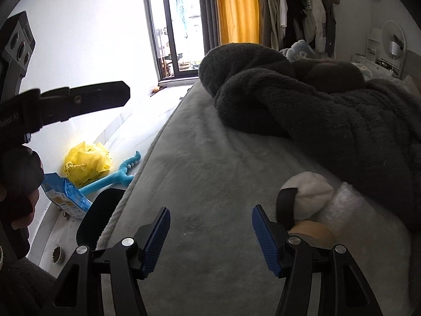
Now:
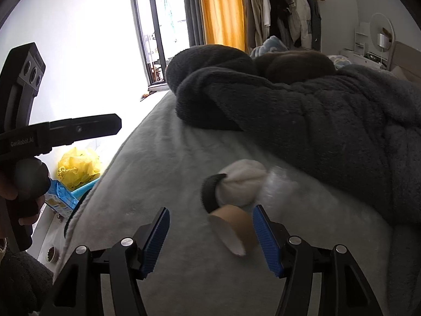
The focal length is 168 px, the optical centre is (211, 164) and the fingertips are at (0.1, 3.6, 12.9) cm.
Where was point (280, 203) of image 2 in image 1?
[348, 217]
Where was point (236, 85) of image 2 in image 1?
[292, 91]
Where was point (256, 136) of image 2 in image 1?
[308, 146]
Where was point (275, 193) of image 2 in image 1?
[347, 208]
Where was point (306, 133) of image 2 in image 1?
[354, 147]
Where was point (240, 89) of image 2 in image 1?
[296, 97]
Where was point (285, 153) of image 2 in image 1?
[335, 165]
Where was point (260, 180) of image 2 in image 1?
[328, 195]
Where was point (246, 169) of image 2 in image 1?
[315, 183]
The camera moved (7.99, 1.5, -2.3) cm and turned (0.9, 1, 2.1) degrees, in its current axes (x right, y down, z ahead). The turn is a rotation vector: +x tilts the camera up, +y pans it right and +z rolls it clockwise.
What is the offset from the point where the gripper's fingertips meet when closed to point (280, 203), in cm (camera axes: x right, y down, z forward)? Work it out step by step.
In image 1: (348, 217)
Lens distortion: too large to triangulate
Estimated depth ~ 15.3 cm
Right of the camera ~ 6.9 cm
Down from the camera ~ 3.9 cm
From the fingertips = (right, down, depth) - fingertips = (6.9, 3.9, 15.3) - (0.1, 3.6, 12.9) = (6.8, 0.3, 2.4) cm
Would the fingertips close on that exact spot? no
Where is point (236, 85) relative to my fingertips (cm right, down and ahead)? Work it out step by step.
In image 1: (292, 91)
Lens distortion: too large to triangulate
Estimated depth ~ 25.8 cm
Right of the camera ~ 4.3 cm
Down from the camera ~ -13.4 cm
From the fingertips = (right, down, depth) - fingertips = (4.3, -13.4, 25.8) - (0.1, 3.6, 12.9) = (4.2, -17.0, 12.9) cm
Would the fingertips close on that exact spot? no
